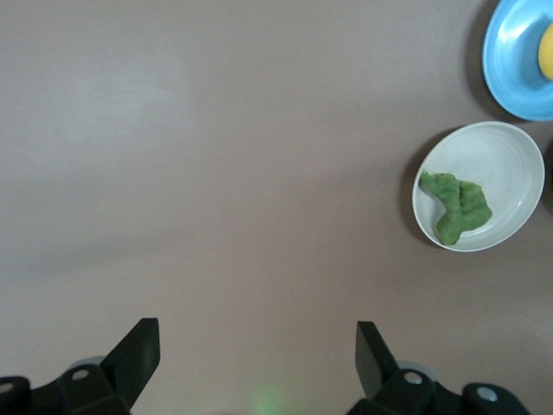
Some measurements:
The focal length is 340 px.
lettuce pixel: column 456, row 206
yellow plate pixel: Not in the image
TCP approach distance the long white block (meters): No long white block in view
